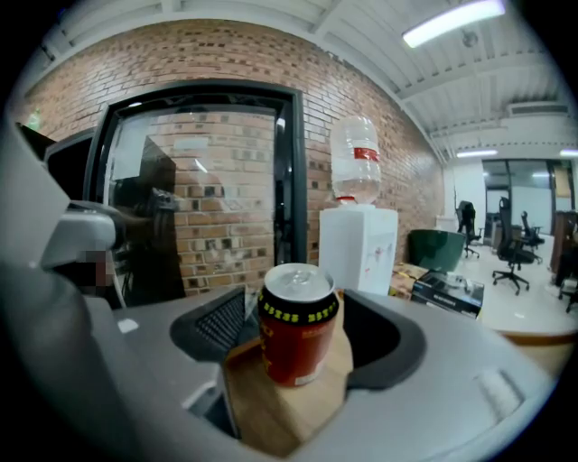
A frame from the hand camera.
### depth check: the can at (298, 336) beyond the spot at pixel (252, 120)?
No.

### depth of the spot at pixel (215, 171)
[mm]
Approximately 184 mm.

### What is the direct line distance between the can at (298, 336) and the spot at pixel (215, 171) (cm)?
About 22.2 cm apart.

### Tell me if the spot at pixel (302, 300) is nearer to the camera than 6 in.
Yes.

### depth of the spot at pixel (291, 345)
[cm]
7.1 cm.

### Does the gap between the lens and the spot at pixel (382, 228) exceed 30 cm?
Yes.

